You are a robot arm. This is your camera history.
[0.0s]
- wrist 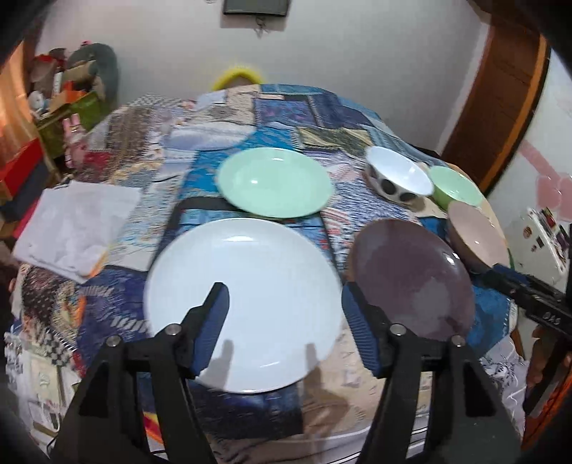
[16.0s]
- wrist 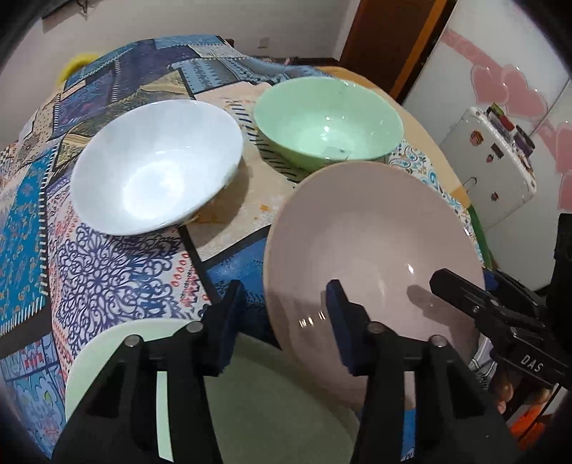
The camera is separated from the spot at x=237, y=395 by 93 mm.
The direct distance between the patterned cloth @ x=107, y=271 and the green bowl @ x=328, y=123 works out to 257 mm.
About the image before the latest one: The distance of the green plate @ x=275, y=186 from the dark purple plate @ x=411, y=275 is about 240 mm.
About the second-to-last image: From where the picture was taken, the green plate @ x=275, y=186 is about 345 mm away.
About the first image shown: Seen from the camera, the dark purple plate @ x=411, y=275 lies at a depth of 240 mm.
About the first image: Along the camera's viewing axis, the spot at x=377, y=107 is 1537 mm out.
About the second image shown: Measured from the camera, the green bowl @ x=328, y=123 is 227 mm away.
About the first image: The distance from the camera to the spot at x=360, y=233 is 256 mm.
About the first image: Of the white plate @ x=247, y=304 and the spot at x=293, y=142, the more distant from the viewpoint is the spot at x=293, y=142.
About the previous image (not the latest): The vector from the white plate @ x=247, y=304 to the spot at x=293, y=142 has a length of 357 mm.
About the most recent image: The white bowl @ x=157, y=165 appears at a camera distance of 174 mm.
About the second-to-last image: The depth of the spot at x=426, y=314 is 203 mm.
